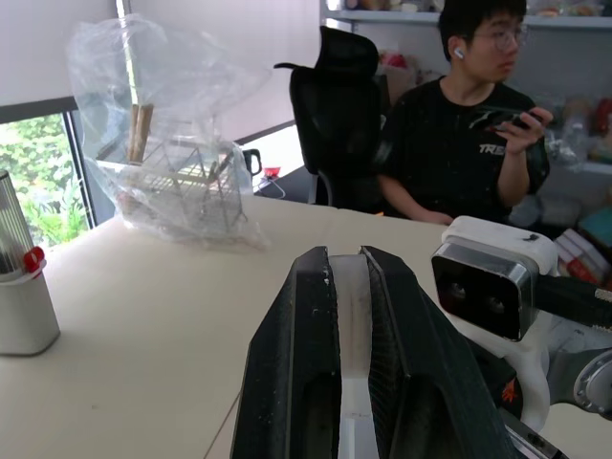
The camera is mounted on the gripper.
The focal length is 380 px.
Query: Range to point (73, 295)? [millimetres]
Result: I'd estimate 480 millimetres.
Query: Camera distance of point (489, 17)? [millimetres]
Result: Its depth is about 899 millimetres.
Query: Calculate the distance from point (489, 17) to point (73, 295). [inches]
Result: About 40.9 inches apart.
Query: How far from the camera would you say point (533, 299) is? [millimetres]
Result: Approximately 152 millimetres.
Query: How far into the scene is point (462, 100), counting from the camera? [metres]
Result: Roughly 1.073 metres from the viewpoint.
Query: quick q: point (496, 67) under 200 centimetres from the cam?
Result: yes
